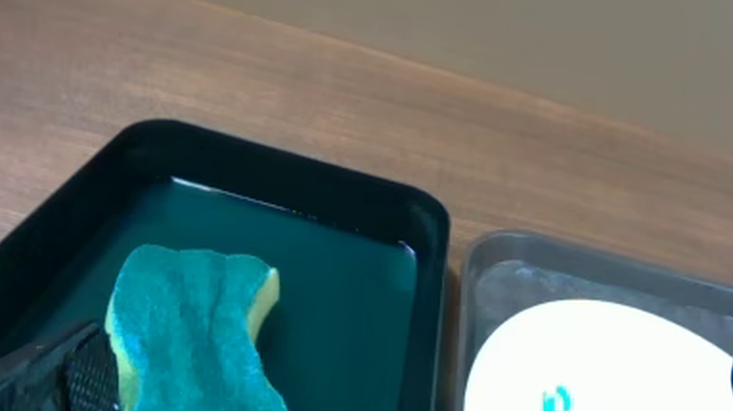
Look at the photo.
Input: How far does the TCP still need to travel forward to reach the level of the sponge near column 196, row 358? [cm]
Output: Something like 10.4 cm.
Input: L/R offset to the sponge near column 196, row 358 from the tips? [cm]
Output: That's 8.7 cm to the left.
